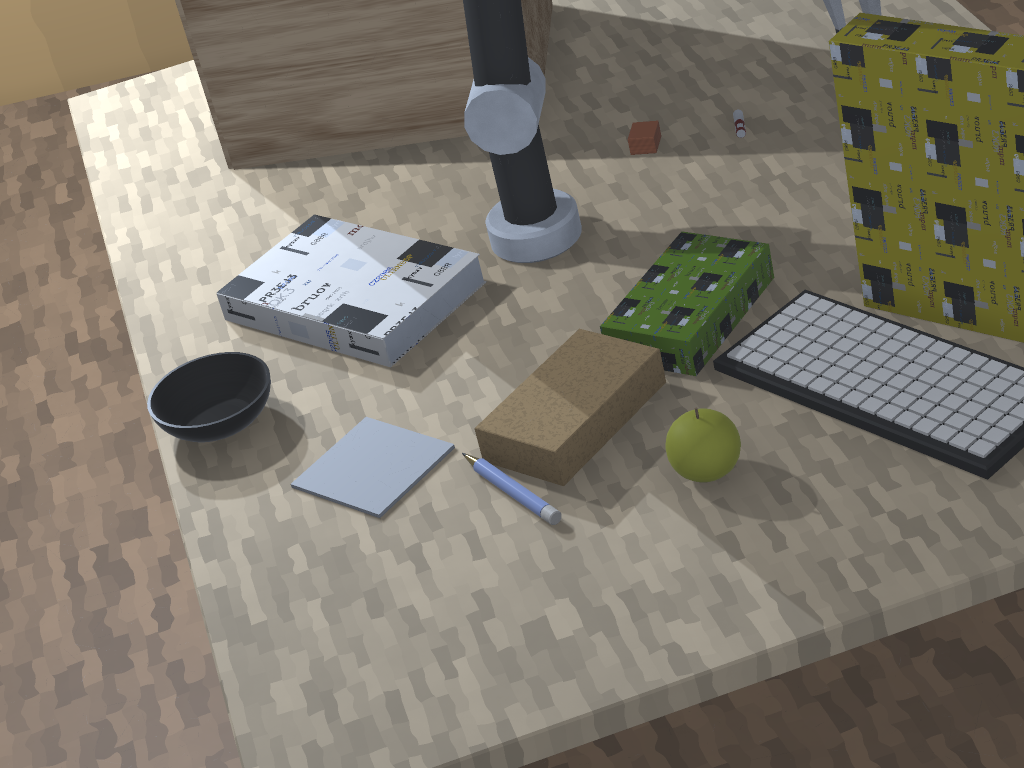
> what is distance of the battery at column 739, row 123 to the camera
Around 2.35 meters.
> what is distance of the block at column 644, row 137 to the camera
Around 2.35 meters.
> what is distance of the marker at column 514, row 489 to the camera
Around 1.91 meters.
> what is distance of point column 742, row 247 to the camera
Around 2.10 meters.
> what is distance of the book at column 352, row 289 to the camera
Around 2.19 meters.
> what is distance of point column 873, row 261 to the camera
Around 2.01 meters.
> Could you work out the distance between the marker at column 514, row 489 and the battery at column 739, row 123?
About 0.62 meters, straight-line.
